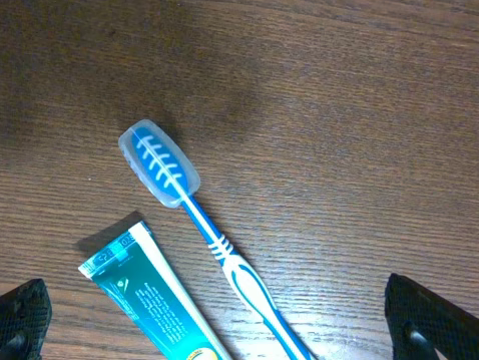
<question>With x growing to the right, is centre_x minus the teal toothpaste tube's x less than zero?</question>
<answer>no</answer>
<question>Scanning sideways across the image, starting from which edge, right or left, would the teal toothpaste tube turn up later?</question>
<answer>right</answer>
